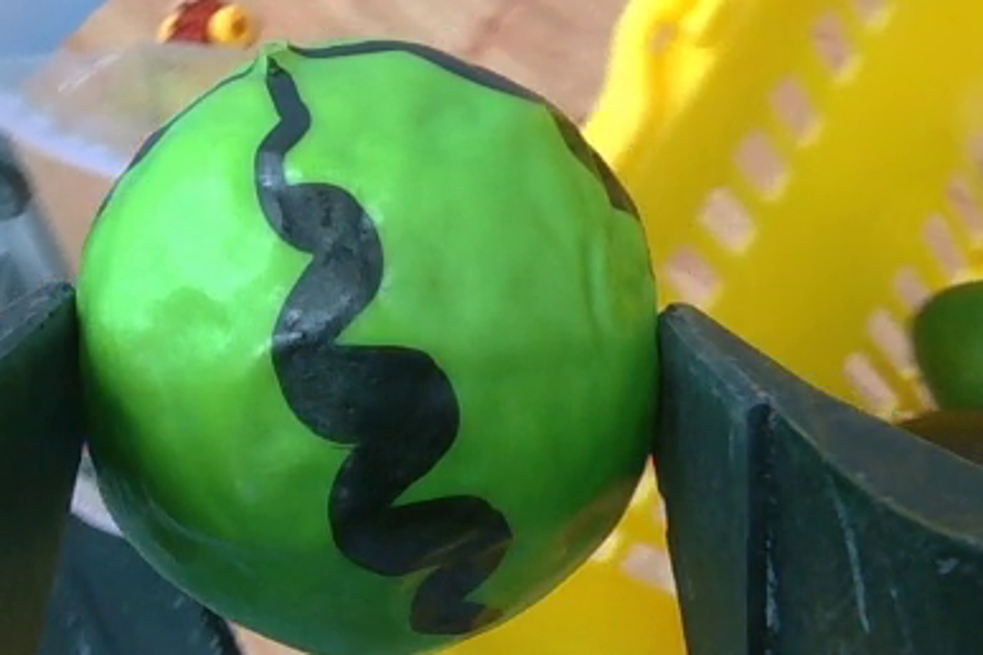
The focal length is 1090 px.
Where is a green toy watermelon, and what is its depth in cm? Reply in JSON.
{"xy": [369, 346], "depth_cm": 11.3}
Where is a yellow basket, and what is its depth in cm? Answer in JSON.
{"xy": [847, 95], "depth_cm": 26.0}
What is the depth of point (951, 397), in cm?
27.7
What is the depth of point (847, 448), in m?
0.090
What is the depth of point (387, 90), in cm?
12.8
